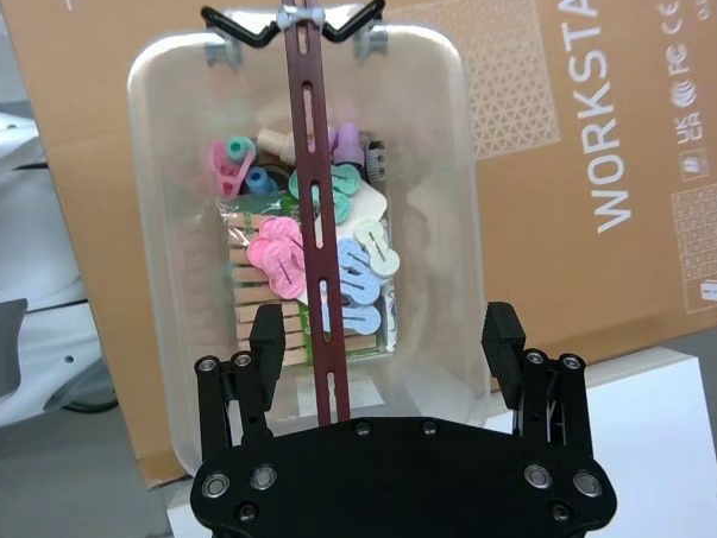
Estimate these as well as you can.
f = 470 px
What's the depth to the point at [635, 377]? (in cm)
=> 43.4
What's the depth to the point at [162, 533]? (in cm)
=> 92.8
Depth estimate for the point at [612, 413], please. (in cm)
=> 43.5
What depth does the camera see the point at [294, 506] at? (in cm)
=> 10.3
Need depth of the point at [711, 271] from the camera. (in cm)
=> 46.9
